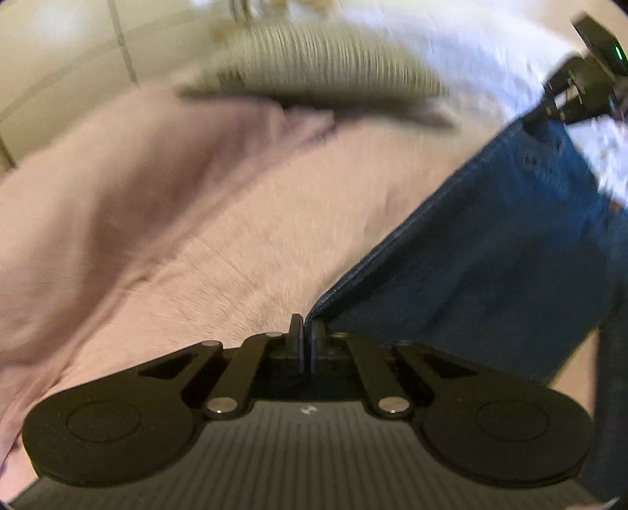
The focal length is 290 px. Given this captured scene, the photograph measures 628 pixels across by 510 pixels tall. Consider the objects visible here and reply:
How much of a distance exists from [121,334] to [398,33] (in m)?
0.926

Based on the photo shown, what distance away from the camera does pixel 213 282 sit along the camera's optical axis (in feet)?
0.824

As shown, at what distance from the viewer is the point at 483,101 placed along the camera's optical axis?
1.461 feet

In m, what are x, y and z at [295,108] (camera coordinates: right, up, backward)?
(-0.020, 0.206, -0.379)

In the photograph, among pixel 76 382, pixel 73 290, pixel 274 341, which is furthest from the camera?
pixel 73 290

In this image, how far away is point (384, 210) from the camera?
0.288 meters

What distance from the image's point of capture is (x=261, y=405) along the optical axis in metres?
0.063

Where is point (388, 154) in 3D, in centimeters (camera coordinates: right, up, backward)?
(9.9, 12.7, -34.8)

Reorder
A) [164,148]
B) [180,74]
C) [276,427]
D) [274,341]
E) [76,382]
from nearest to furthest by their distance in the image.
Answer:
[276,427] < [274,341] < [76,382] < [164,148] < [180,74]

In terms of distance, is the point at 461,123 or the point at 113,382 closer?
the point at 113,382

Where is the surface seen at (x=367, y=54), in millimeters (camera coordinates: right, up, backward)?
(82, 287, -344)

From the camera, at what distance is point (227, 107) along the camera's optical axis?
0.326m

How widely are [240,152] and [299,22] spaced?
25.7 cm

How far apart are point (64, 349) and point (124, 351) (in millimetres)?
78

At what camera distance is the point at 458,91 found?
0.476 meters

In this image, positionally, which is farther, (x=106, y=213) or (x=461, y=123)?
(x=461, y=123)

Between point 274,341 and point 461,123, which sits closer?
point 274,341

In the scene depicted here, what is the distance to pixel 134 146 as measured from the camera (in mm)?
265

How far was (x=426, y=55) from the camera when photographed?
1.928ft

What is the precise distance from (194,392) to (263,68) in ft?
1.265

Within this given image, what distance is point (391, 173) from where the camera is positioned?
0.325 meters

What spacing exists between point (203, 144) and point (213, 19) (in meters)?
1.734

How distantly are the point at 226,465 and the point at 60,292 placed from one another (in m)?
0.272
